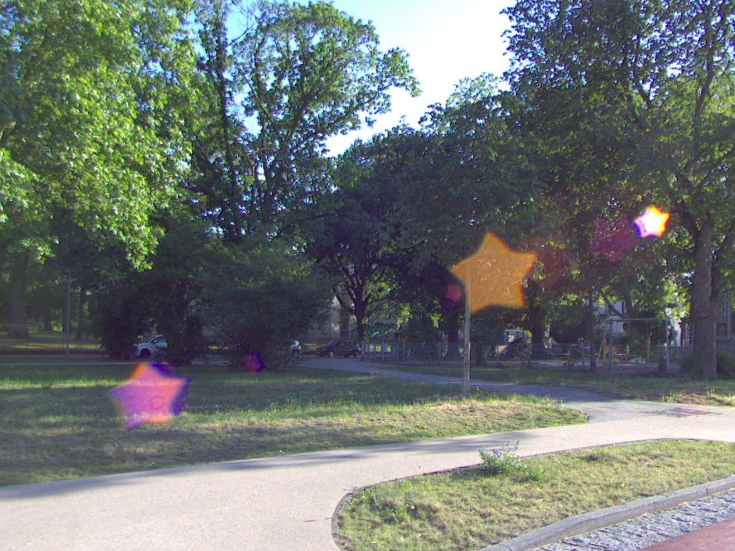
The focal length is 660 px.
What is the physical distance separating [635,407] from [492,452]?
673 cm

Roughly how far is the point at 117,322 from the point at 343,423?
22988mm

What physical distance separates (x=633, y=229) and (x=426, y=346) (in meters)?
21.6

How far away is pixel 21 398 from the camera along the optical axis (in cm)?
1276

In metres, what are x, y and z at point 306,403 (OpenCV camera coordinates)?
(-1.19, 2.39, 12.68)

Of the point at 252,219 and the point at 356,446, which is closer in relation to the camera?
the point at 356,446

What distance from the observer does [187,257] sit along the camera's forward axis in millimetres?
23598

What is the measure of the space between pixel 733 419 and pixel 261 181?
2512 centimetres

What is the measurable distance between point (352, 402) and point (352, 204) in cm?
2345

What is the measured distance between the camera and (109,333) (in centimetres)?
2980

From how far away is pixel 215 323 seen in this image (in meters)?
21.1

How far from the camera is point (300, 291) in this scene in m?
20.7

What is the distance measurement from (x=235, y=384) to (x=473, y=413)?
23.3ft

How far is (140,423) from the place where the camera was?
942 centimetres

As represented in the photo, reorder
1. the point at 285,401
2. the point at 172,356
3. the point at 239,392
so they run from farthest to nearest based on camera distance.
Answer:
the point at 172,356 > the point at 239,392 > the point at 285,401

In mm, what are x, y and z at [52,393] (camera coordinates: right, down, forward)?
(-6587, 2372, 13522)

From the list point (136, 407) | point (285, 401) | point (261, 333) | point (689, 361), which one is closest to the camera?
point (136, 407)

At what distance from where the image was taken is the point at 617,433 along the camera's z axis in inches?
405

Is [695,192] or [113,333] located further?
[113,333]

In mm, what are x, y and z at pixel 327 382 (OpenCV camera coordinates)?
(-1082, 2786, 17661)

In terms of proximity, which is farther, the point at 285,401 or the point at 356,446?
the point at 285,401

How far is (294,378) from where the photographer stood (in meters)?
18.9

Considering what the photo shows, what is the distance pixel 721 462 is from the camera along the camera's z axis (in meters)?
7.97
